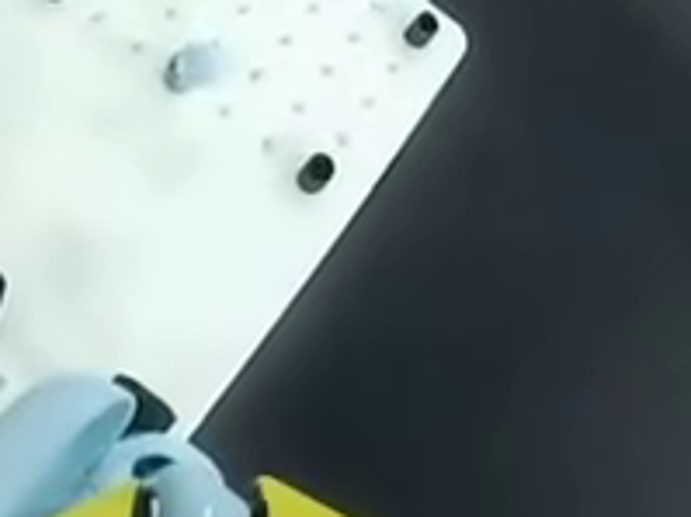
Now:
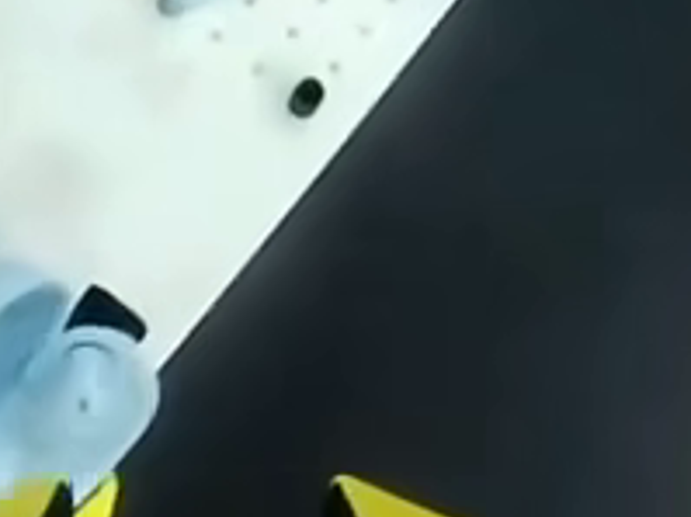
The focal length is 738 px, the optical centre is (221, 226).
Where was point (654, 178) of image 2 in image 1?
[648, 234]
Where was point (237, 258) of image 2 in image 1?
[254, 336]
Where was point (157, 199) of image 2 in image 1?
[173, 280]
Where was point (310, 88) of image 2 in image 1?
[320, 163]
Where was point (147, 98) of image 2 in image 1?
[158, 177]
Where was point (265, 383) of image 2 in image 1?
[286, 458]
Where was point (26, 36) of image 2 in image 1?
[32, 114]
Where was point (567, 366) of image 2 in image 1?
[573, 423]
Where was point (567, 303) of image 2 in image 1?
[571, 362]
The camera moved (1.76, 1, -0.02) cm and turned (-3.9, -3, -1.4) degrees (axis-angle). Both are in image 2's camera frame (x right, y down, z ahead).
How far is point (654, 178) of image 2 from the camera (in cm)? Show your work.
In image 1: (648, 234)
Lens distortion: too large to triangulate
Estimated depth ≈ 27.5 cm
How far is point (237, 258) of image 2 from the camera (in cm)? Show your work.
In image 1: (254, 336)
Lens distortion: small
Without the rotation = (254, 336) rotated by (3.9, 3, 1.4) degrees = (290, 287)
Parallax in x = 290 - 237 = 53 px
Pixels from centre = 290 - 221 = 69 px
Depth = (focal length * move right - pixels from centre * move ahead) / parallax = (738 * 1.76 - 69 * (-0.02)) / 53 = (1298.88 - (-1.38)) / 53 = 1300.26 / 53 = 24.5 cm
